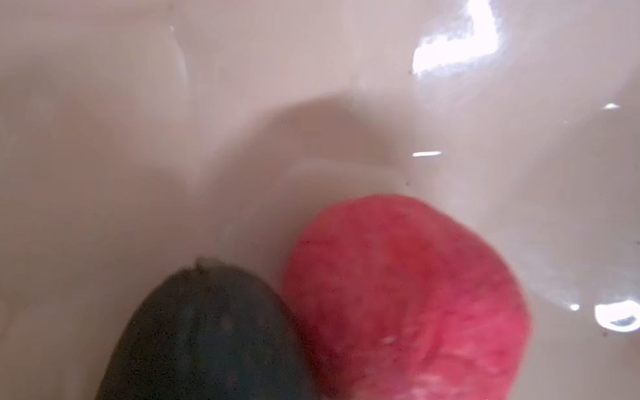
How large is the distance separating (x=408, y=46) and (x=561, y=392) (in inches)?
4.65

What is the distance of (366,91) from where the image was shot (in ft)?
0.368

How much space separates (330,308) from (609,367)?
108mm

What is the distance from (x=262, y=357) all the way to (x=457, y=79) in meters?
0.079

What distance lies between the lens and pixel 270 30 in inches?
3.56

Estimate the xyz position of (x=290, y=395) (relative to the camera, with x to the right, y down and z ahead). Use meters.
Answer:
(-0.006, 0.034, 0.083)

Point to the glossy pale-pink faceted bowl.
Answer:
(67, 61)

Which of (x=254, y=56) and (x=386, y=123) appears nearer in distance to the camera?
(x=254, y=56)

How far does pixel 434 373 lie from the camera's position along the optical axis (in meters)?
0.096

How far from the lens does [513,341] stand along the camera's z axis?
104mm

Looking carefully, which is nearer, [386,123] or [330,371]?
[330,371]

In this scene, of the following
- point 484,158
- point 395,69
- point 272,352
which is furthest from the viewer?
point 484,158

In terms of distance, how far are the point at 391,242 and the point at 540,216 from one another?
66 millimetres

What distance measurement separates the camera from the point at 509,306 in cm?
10.4

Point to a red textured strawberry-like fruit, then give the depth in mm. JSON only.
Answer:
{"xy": [404, 317], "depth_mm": 96}

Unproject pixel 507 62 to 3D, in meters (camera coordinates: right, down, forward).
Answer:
(0.042, -0.031, 0.121)

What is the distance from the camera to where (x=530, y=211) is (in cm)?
14.8

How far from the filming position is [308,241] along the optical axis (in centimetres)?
10.1

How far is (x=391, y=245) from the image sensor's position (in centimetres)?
10.0
